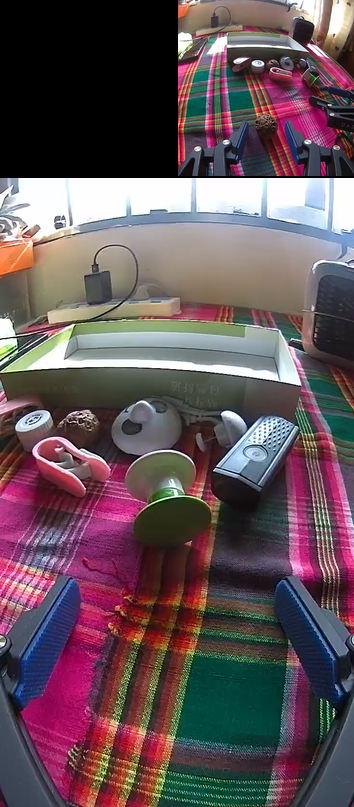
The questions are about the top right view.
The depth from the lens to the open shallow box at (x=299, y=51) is 25.6 centimetres.
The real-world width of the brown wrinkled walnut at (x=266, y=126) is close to 2.7 centimetres.
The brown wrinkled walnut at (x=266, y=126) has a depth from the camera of 11.1 centimetres.
